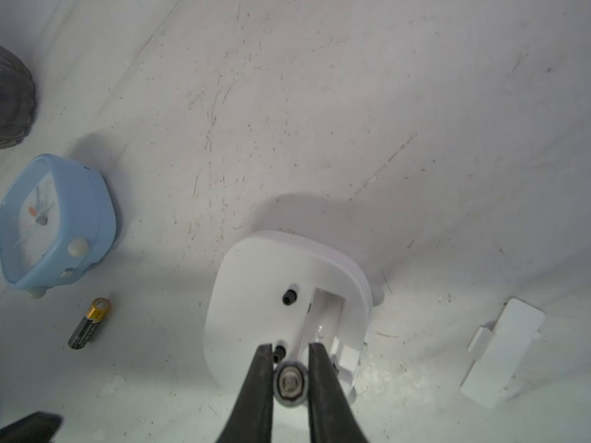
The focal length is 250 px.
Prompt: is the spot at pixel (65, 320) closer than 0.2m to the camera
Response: No

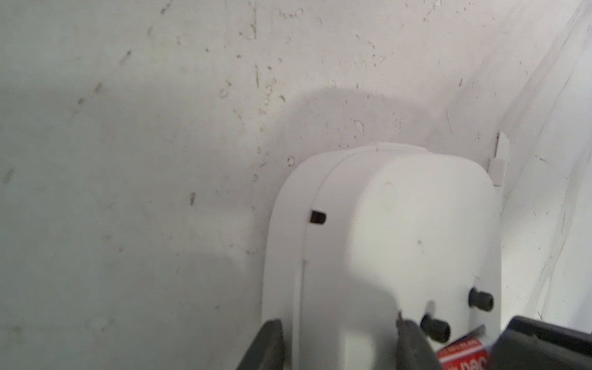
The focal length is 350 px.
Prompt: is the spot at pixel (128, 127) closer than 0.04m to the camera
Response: No

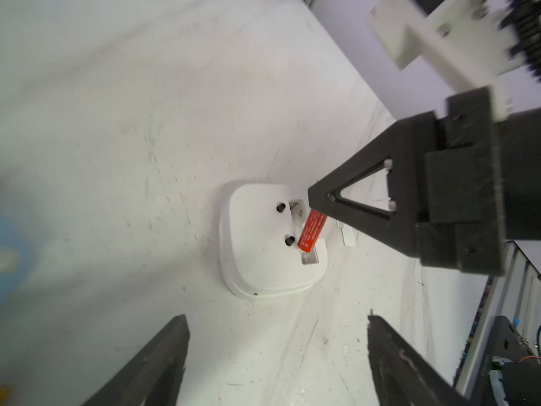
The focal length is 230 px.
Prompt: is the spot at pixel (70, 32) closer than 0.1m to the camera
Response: No

